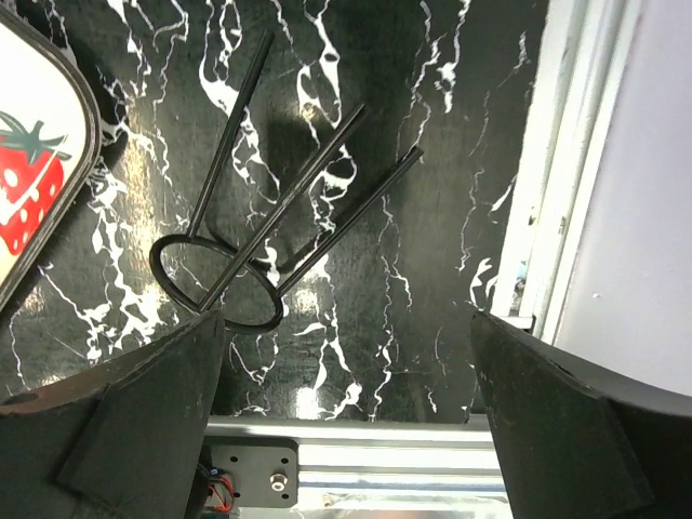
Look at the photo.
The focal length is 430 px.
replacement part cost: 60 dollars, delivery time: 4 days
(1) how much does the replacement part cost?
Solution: it costs 60 dollars.
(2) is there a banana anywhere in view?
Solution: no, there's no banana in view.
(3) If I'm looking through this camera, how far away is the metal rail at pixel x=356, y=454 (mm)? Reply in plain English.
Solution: Roughly 347 mm.
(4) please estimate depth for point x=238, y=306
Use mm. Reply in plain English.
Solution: Roughly 294 mm from the viewpoint.
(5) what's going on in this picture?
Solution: a gripper is hovering over a black marble-patterned surface with a bent black wire or rod object on it, next to part of a tray with a strawberry picture and some metal framing.
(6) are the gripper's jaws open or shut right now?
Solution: they're open, with a wide gap between them.
